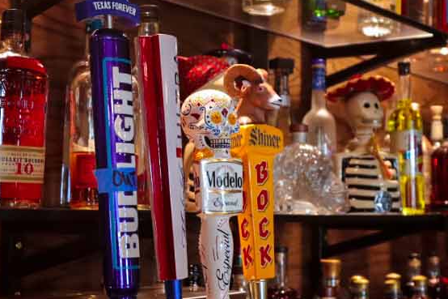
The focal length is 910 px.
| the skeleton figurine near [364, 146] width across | 0.117 meters |
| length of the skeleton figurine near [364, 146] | 0.272 meters |
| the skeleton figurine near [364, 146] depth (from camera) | 1.918 meters |
